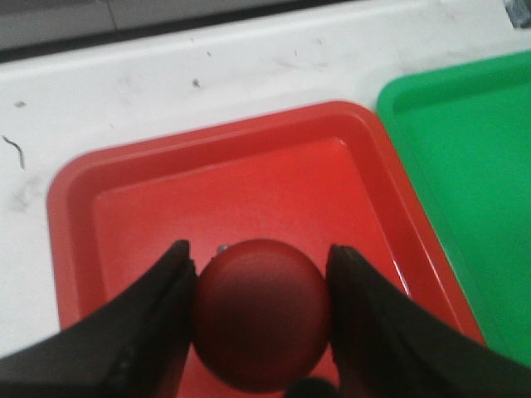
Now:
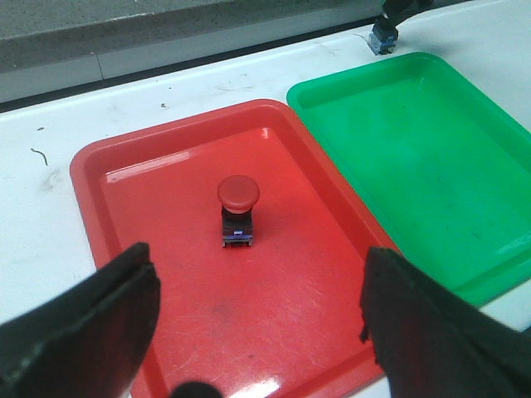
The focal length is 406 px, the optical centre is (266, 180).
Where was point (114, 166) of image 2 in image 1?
[115, 185]
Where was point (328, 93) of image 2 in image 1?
[440, 94]
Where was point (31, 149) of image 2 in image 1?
[4, 138]
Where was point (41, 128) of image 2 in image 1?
[21, 103]
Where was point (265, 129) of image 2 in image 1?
[336, 142]
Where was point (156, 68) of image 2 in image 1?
[192, 18]
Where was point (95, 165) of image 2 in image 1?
[87, 186]
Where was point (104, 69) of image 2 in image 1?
[117, 16]
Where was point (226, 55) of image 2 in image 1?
[295, 4]
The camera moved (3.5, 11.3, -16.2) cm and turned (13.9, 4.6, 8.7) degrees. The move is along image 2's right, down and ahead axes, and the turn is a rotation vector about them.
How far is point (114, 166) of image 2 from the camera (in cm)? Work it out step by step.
In image 1: (115, 185)
Lens distortion: small
Corrected for the turn = (115, 185) rotated by (-13.9, -4.6, -8.7) degrees = (80, 315)
Parallax in y = 315 - 166 = 149 px
Pixels from centre = 315 - 180 = 135 px
Depth = (focal length * move down - pixels from centre * move ahead) / parallax = (406 * 11.3 - 135 * (-16.2)) / 149 = (4587.8 - (-2187)) / 149 = 6774.8 / 149 = 45.5 cm
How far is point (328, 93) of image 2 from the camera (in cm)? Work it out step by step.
In image 1: (440, 94)
Lens distortion: small
Corrected for the turn = (440, 94) rotated by (-13.9, -4.6, -8.7) degrees = (392, 173)
Parallax in y = 173 - 93 = 80 px
Pixels from centre = 173 - 180 = -7 px
Depth = (focal length * move down - pixels from centre * move ahead) / parallax = (406 * 11.3 - (-7) * (-16.2)) / 80 = (4587.8 - 113.4) / 80 = 4474.4 / 80 = 55.9 cm
